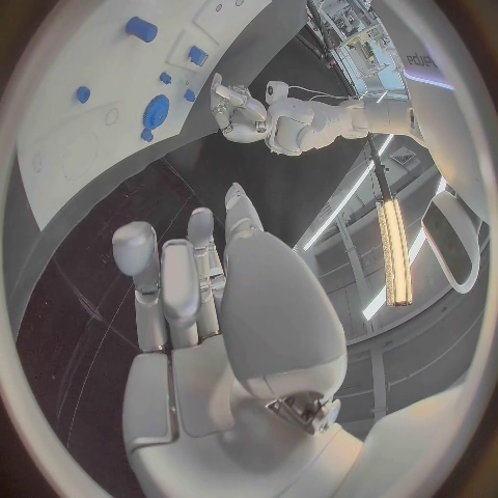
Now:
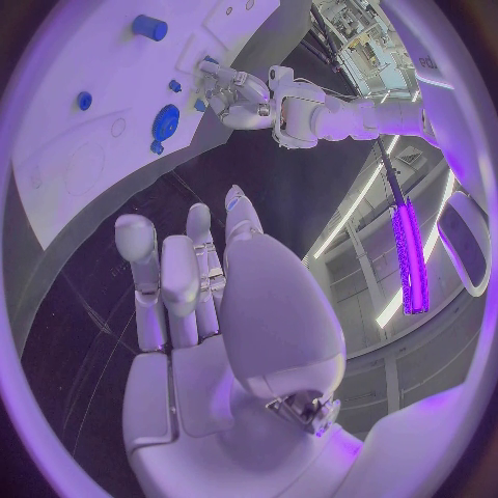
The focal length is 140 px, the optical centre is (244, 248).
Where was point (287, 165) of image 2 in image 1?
[278, 156]
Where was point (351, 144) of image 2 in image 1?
[342, 142]
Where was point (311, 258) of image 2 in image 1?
[301, 250]
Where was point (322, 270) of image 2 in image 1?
[311, 262]
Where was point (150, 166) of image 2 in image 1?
[141, 153]
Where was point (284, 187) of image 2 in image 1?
[275, 178]
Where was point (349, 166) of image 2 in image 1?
[340, 161]
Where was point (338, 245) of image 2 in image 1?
[328, 238]
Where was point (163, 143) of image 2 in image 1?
[153, 131]
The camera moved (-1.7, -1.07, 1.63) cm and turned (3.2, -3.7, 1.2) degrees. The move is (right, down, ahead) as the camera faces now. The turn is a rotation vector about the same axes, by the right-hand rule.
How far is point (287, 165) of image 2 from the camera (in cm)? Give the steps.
Match in image 1: (278, 156)
Lens distortion: too large to triangulate
Depth ~ 104.8 cm
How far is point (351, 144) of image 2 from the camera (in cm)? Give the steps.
Match in image 1: (342, 142)
Lens distortion: too large to triangulate
Depth ~ 98.5 cm
